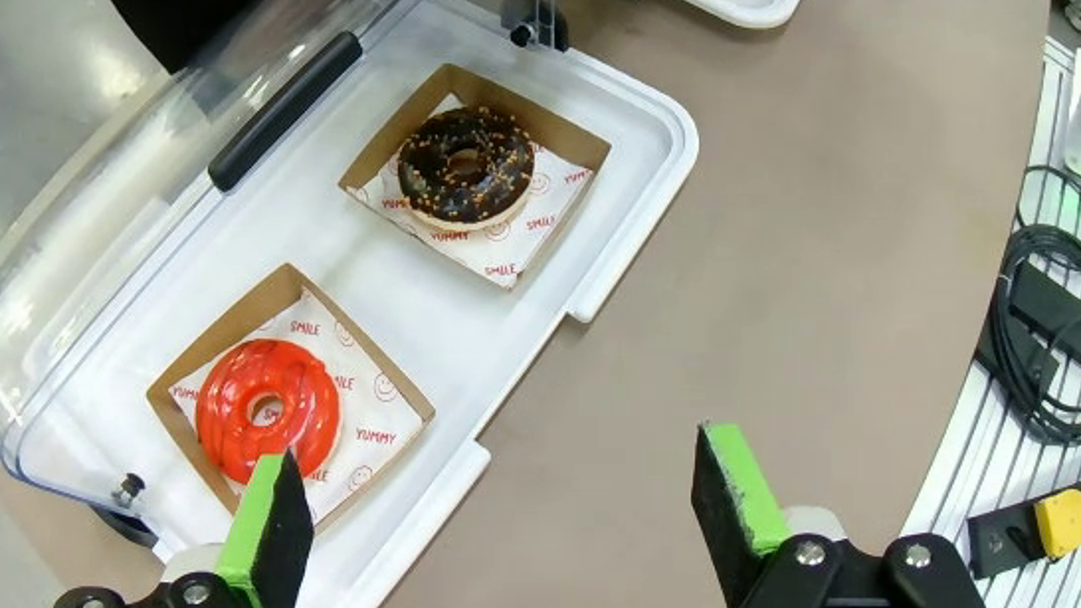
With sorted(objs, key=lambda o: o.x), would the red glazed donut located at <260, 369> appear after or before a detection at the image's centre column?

before

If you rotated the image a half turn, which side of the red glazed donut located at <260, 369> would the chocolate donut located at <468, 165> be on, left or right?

left

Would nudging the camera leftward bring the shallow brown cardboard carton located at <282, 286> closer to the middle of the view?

yes

